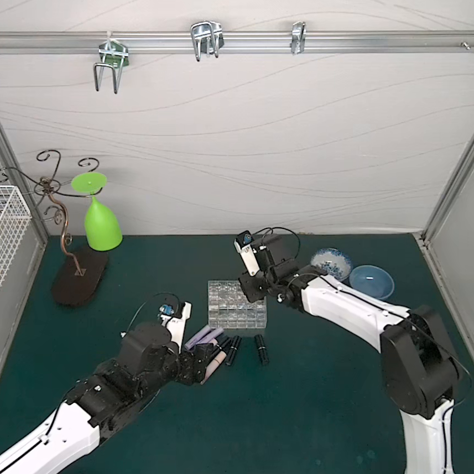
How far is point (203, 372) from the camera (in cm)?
70.9
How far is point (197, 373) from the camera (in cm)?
71.1
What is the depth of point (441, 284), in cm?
117.6
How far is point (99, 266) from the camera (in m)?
1.133
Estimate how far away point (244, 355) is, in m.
0.970
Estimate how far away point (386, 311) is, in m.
0.580
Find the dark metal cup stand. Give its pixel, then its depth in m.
(76, 284), 1.101 m
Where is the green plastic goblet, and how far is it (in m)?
(103, 233), 0.944 m
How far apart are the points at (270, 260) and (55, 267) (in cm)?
68.6
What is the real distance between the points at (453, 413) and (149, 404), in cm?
46.9
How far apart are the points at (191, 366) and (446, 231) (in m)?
0.940
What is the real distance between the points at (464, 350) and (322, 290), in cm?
57.8
